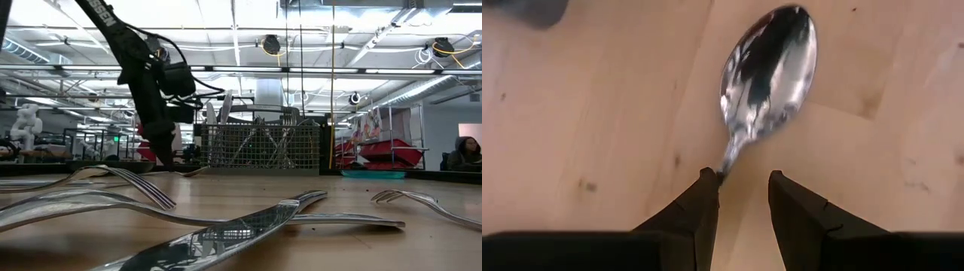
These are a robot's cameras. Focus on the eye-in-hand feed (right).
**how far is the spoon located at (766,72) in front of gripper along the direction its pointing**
About 9 mm

